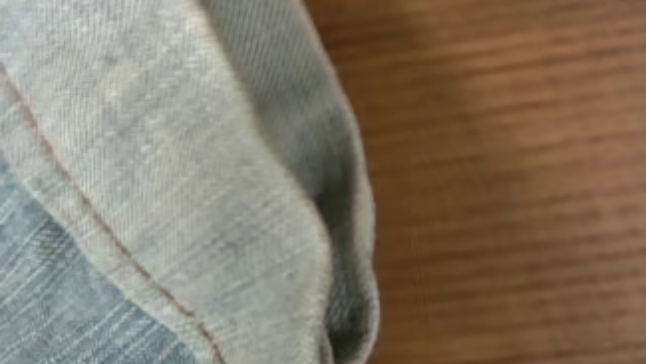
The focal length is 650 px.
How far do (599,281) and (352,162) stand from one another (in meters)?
0.037

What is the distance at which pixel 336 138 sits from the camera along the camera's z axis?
89mm

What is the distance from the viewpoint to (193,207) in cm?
9.0

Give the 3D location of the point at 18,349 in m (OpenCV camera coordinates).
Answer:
(-0.047, 0.026, 0.098)

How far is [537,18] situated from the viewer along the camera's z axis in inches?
3.35

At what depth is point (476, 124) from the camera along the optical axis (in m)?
0.088

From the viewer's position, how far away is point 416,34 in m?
0.087

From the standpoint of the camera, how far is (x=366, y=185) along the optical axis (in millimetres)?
90

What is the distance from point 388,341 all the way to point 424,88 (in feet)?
0.121

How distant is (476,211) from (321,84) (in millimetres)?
28

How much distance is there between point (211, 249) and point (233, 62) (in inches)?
1.03

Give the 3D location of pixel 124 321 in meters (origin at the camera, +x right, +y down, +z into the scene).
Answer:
(-0.029, 0.020, 0.093)

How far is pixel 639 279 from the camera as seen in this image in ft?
0.295

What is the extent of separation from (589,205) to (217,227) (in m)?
0.050

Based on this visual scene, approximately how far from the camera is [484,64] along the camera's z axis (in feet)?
0.285

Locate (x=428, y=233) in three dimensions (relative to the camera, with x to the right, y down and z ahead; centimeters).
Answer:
(1.5, 0.7, 9.2)

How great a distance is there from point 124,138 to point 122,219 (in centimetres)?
1.2

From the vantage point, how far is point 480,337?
9.4 cm
